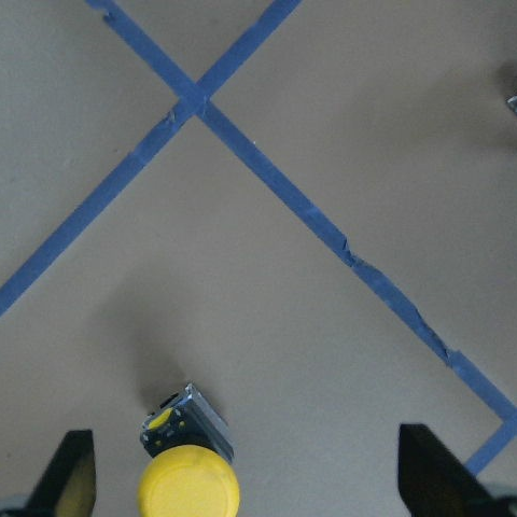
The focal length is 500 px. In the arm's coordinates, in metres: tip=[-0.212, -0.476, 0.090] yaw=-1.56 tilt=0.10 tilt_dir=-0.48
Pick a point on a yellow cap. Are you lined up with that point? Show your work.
Yellow cap: pixel (187, 481)
Where the gripper would land: (221, 368)
Offset right in the picture ≈ -0.018 m
Offset up in the picture ≈ -0.024 m
Picture right, in the arm's axes = (cos(yaw), sin(yaw)) = (cos(-1.56), sin(-1.56)) = (0.011, -1.000)
Picture up, in the arm's axes = (-sin(yaw), cos(yaw)) = (1.000, 0.011)
Move = offset right * picture right + offset up * picture up = -0.018 * (0.011, -1.000) + (-0.024) * (1.000, 0.011) = (-0.024, 0.018) m
Target = tip + move = (-0.212, -0.476) + (-0.024, 0.018) = (-0.236, -0.458) m
Distance to move = sqrt((-0.024)^2 + 0.018^2) = 0.030 m
Lined up (within 0.02 m)? 0.030 >= 0.02, so no
